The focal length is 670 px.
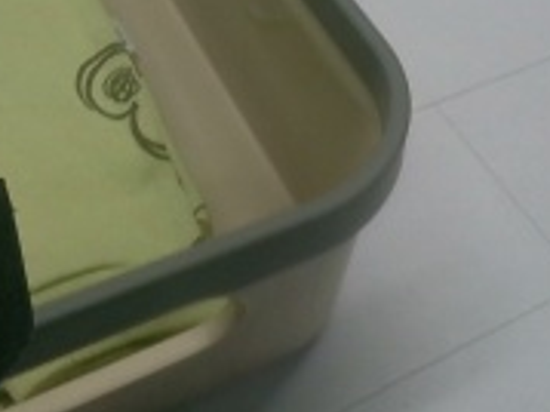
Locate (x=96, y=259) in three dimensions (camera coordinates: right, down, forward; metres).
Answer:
(-0.049, 0.015, 0.188)

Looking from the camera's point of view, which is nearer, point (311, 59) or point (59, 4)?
point (311, 59)

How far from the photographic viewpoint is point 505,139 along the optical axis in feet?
0.843

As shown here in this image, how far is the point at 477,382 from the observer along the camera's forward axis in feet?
0.654

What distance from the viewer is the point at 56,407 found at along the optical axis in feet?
0.487

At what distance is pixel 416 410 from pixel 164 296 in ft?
0.341

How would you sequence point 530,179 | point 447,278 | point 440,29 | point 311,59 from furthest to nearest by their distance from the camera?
point 440,29, point 530,179, point 447,278, point 311,59

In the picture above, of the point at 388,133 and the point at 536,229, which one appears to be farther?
the point at 536,229

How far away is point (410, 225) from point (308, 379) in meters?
0.068

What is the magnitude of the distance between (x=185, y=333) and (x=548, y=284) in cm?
13.0

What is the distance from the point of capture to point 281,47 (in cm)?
20.4

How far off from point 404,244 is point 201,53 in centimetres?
11.6

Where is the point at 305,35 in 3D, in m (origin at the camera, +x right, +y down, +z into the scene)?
(0.009, -0.046, 0.186)

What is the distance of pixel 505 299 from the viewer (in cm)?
21.6

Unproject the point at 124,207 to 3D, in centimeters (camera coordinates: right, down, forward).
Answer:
(-4.5, 0.1, 20.6)

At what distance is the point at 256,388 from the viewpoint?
0.650 ft

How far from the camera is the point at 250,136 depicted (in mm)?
253

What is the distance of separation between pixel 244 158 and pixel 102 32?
0.065 meters

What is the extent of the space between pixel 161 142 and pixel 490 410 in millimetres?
132

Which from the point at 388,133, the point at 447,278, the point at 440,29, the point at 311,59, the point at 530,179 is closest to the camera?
the point at 388,133

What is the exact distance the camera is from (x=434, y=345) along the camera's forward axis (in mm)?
207

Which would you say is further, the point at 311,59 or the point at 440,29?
the point at 440,29

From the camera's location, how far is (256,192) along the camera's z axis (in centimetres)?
23.9
